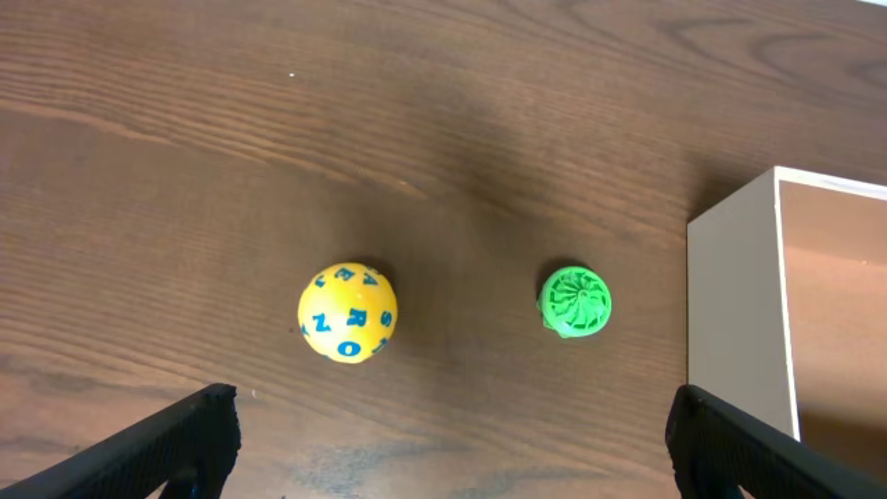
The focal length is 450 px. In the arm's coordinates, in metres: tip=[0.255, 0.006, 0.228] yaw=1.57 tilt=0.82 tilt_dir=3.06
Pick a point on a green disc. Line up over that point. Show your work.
Green disc: at (574, 298)
Spot straight below the gripper: (414, 417)
Offset right in the image ≈ 0.112 m
Offset up in the image ≈ 0.081 m
Image right, in the arm's axes = (cos(yaw), sin(yaw)) = (cos(1.57), sin(1.57)) = (0.001, 1.000)
Image up, in the arm's axes = (-sin(yaw), cos(yaw)) = (-1.000, 0.001)
Move = offset right × image right + offset up × image up = 0.112 × (0.001, 1.000) + 0.081 × (-1.000, 0.001) = (-0.081, 0.112) m
Target = tip + move = (0.255, 0.006) + (-0.081, 0.112) = (0.174, 0.118) m
Length of the move = √((-0.081)² + 0.112²) = 0.138 m
Lined up before the move (within 0.02 m)? 0.138 ≥ 0.02, so no
